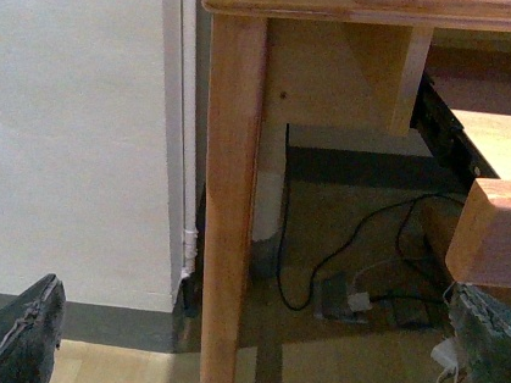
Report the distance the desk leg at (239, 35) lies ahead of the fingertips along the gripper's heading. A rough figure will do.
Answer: 26 cm
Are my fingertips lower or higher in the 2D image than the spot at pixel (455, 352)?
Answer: higher
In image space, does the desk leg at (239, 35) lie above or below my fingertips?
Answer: above
